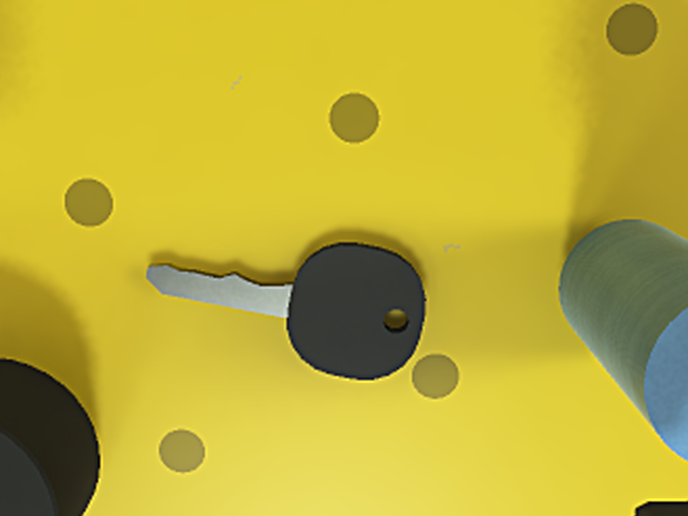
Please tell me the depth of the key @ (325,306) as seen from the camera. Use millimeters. 144 mm.
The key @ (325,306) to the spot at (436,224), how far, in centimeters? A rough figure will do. ~2 cm
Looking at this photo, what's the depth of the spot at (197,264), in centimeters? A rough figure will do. Somewhere near 15 cm.
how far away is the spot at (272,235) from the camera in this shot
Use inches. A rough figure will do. Roughly 6 in.
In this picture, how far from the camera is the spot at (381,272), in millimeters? Looks like 142 mm.
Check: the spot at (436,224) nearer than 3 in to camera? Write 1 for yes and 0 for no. 0
